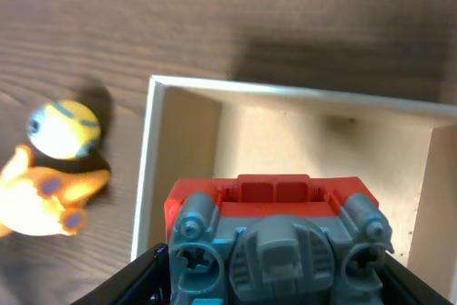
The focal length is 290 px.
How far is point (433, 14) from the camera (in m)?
0.229
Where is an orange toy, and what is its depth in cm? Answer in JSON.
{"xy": [32, 198], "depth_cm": 26.6}
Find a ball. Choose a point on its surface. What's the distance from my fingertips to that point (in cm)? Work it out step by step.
Where the fingertips would meet: pixel (265, 269), depth ~ 9.5 cm
Ball: pixel (64, 131), depth ~ 27.1 cm
Ahead = object depth - fingertip depth = 27.1 - 9.5 = 17.6 cm
Right of the fingertips ~ -18.7 cm
Down from the fingertips ~ -6.3 cm
Distance = sqrt(ahead**2 + right**2 + down**2) = sqrt(17.6**2 + (-18.7)**2 + (-6.3)**2) = 26.4 cm
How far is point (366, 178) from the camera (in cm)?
24.6
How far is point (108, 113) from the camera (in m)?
0.315
